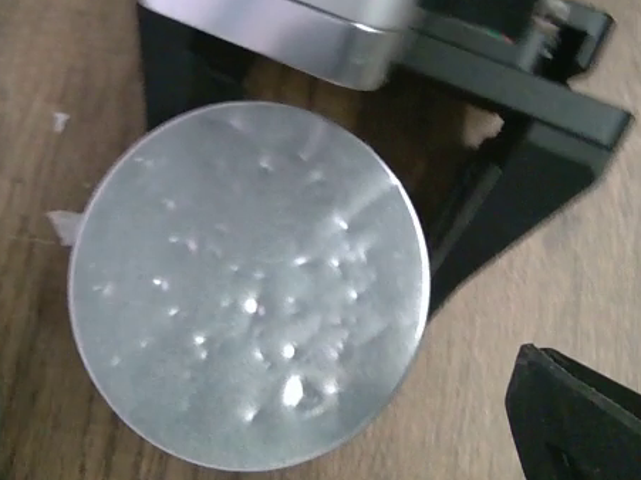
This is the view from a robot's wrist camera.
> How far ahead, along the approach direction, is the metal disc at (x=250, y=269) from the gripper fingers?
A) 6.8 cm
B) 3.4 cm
B
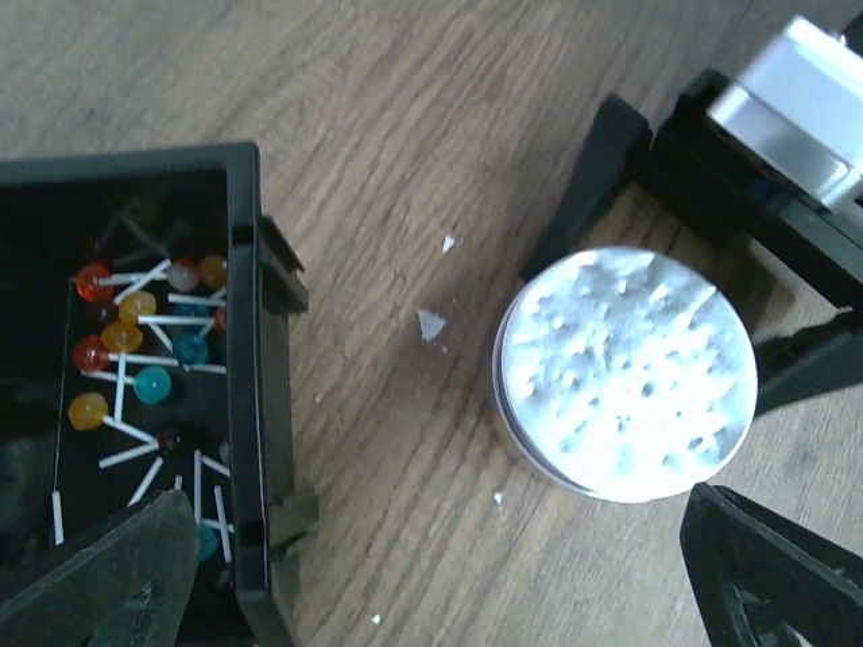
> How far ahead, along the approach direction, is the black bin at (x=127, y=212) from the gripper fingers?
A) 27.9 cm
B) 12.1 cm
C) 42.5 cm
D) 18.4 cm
B
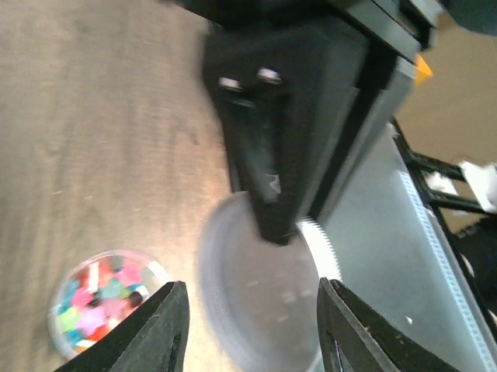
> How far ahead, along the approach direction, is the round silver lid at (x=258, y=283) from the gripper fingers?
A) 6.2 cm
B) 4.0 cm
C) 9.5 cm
B
